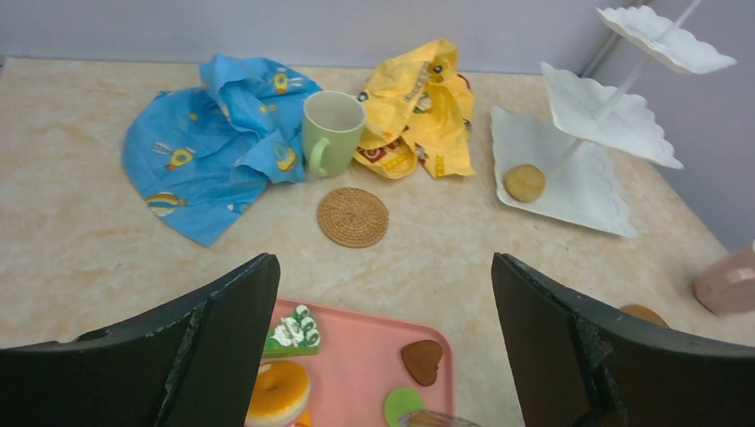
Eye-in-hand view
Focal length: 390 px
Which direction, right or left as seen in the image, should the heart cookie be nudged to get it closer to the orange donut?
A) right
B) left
B
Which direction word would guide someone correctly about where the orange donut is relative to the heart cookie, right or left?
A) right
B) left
B
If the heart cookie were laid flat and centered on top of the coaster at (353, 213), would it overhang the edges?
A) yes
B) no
B
